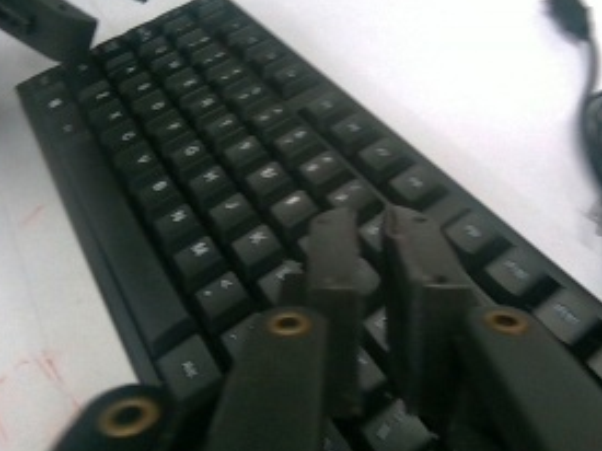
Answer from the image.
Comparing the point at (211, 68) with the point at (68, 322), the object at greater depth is the point at (211, 68).
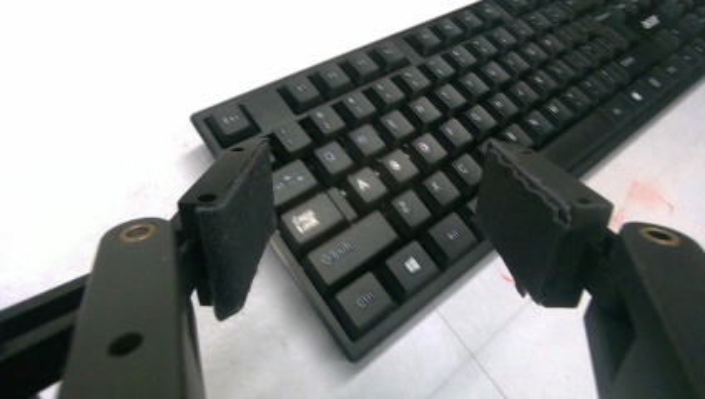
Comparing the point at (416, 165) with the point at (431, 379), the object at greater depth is the point at (416, 165).
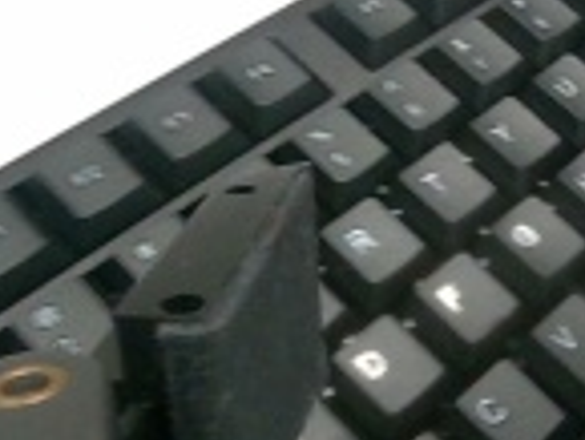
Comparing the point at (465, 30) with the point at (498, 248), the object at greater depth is the point at (465, 30).
